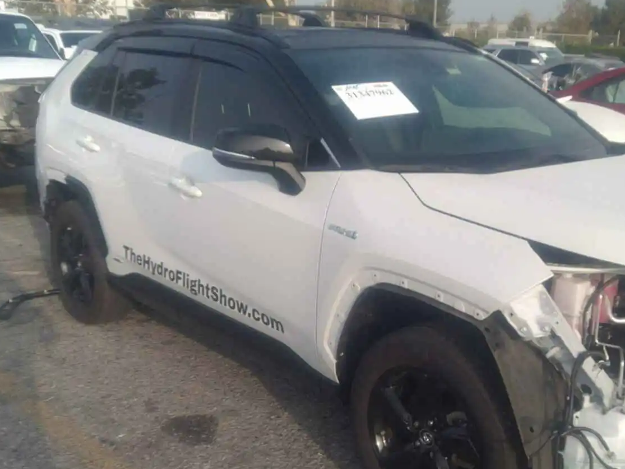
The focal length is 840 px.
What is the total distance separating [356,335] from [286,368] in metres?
0.63

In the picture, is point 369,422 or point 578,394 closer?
point 578,394

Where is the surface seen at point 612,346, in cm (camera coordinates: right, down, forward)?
(95, 35, 259)

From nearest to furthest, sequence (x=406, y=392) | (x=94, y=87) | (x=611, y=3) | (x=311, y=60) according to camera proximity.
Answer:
(x=406, y=392), (x=311, y=60), (x=94, y=87), (x=611, y=3)

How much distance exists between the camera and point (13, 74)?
854 centimetres

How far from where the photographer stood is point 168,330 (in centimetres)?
540

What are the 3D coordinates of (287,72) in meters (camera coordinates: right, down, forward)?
(-0.10, -0.68, 3.61)

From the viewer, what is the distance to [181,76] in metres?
4.30

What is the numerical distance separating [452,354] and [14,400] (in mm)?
2685

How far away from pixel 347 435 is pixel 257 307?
2.60ft

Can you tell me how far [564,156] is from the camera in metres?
3.55

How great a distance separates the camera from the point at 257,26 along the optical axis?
408cm

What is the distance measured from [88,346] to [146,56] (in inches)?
69.3

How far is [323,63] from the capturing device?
368 centimetres

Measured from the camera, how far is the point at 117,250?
4.69 m

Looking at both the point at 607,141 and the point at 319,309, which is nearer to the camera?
the point at 319,309

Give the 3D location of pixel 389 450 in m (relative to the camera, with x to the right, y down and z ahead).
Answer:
(0.30, 0.83, 3.17)

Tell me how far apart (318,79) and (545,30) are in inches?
2786

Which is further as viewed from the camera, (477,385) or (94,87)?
(94,87)

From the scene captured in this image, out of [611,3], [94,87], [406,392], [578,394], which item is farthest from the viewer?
[611,3]

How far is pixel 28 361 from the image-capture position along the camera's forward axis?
4942mm

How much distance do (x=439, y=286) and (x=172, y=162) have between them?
6.05 feet

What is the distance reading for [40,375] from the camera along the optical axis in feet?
15.6
